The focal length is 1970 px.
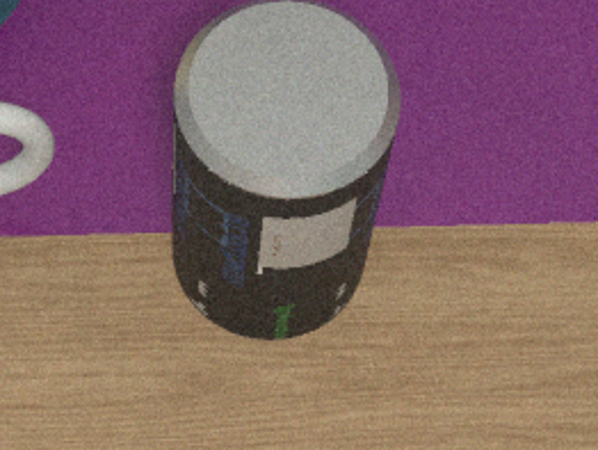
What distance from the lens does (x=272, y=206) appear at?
1.852 ft

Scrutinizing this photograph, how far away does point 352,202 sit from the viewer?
577 millimetres

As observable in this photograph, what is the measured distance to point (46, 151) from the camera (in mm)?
636

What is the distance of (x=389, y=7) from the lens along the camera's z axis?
2.372 feet

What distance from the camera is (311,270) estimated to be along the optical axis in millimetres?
611

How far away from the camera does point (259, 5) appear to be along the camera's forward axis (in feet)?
1.898
